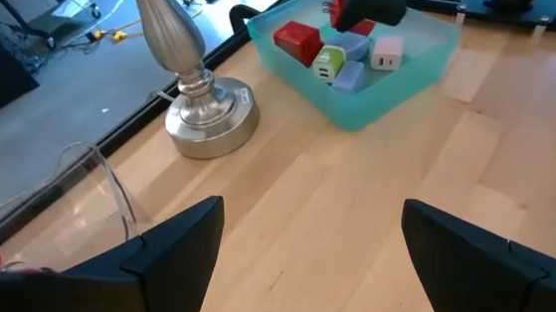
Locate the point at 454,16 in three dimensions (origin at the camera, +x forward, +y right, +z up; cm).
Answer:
(52.2, 29.0, 23.0)

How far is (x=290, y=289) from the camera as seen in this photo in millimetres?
301

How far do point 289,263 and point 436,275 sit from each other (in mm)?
245

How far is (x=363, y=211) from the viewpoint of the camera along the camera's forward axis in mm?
337

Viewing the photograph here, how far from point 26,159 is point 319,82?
212.2cm

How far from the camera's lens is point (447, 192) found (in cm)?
33.1

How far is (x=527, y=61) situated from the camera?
0.427 m

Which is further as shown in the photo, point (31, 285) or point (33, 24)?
point (33, 24)

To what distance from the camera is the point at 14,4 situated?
9.203 feet

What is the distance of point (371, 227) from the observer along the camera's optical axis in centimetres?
32.4

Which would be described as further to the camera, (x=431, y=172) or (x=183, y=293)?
(x=431, y=172)

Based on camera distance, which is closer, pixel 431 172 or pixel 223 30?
pixel 431 172

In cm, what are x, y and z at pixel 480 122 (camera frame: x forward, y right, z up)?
(37.9, 24.2, 4.0)

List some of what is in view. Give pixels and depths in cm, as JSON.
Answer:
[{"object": "pink-white block", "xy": [386, 53], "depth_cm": 45.0}]

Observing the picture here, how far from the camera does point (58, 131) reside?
198.6 centimetres

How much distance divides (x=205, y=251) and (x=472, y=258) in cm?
6.7

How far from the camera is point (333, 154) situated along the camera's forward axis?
39.2 cm

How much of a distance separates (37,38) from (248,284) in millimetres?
3478
